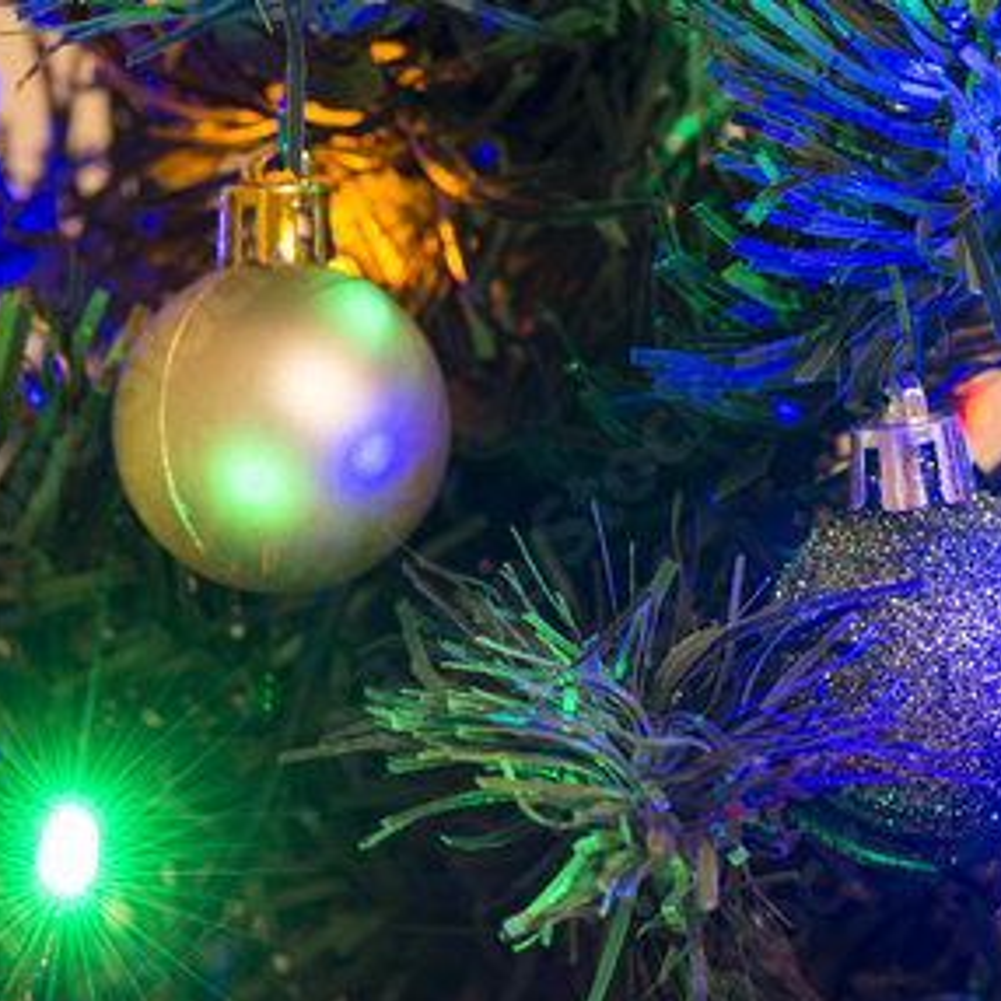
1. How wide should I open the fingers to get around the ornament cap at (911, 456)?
14 millimetres
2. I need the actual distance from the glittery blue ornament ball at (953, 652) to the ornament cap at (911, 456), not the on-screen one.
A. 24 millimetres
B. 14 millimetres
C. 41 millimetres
A.
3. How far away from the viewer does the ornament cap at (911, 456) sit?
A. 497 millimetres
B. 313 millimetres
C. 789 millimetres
B.
